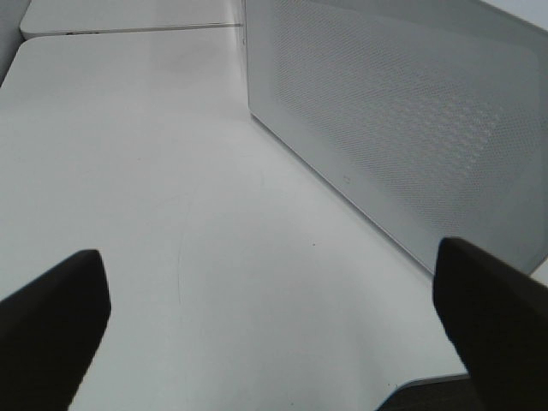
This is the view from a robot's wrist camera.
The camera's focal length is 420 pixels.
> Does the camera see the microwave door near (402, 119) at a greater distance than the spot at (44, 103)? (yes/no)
no
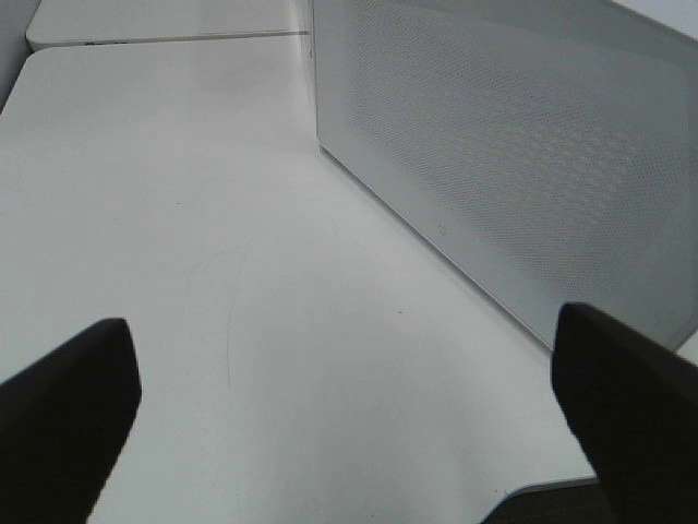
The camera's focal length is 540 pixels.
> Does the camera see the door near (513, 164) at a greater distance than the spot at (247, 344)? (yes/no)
no
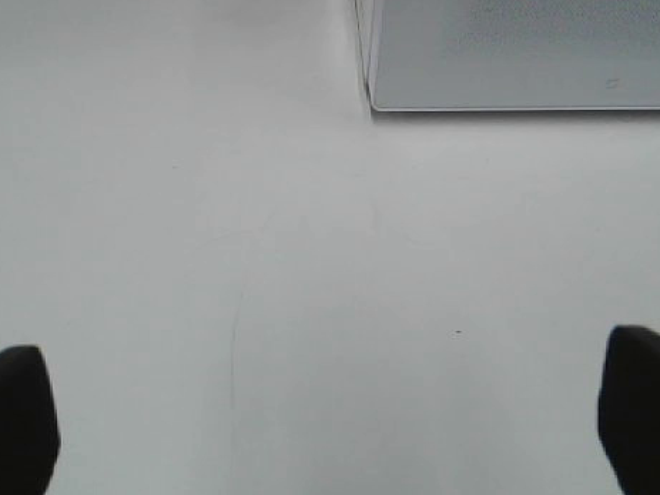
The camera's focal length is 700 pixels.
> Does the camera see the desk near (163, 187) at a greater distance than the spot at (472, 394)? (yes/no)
yes
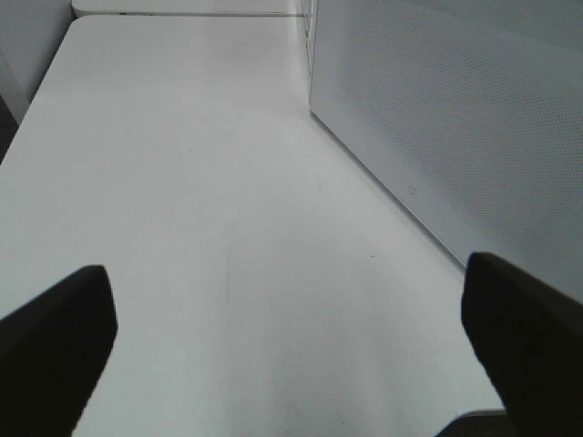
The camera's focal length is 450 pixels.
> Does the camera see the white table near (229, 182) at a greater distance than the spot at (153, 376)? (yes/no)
yes
